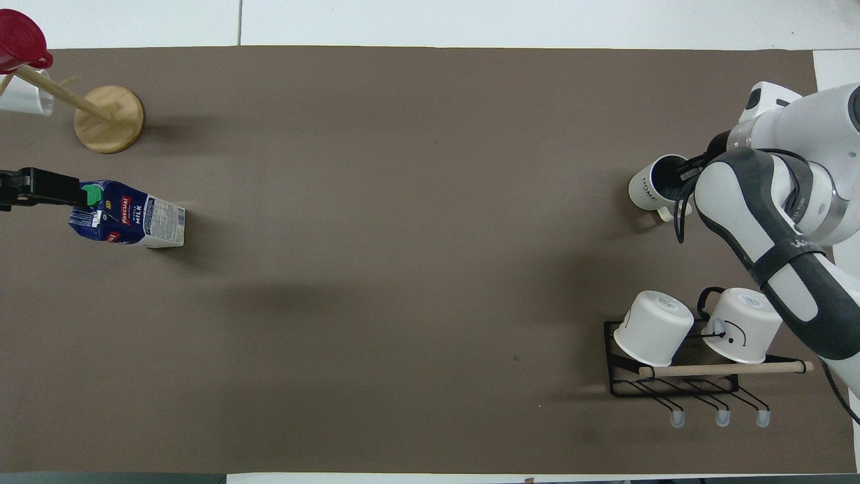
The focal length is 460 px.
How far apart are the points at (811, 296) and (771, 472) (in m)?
0.590
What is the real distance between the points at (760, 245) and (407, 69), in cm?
66.2
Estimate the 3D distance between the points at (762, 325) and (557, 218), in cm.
35.1
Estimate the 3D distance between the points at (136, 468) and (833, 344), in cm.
100.5
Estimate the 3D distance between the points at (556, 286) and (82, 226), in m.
0.769
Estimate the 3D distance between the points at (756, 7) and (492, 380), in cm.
89.9
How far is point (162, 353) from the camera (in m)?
0.835
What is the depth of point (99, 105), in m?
0.867
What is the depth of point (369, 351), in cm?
84.1
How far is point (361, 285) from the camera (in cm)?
85.0
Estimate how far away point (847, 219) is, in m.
0.501
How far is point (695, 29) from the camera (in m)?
0.908
